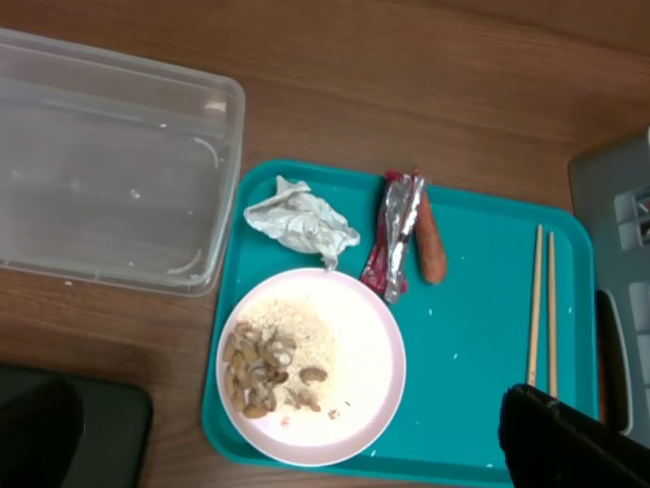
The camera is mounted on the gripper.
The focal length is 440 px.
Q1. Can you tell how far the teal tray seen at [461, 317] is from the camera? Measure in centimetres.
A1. 47.7 centimetres.

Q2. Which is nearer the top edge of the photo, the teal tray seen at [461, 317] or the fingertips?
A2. The teal tray seen at [461, 317].

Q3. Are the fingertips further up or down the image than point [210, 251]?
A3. Down.

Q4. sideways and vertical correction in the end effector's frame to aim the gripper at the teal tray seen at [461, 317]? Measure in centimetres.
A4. Right by 18.3 centimetres, then down by 20.9 centimetres.

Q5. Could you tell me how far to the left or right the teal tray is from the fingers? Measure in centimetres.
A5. Right by 18.3 centimetres.

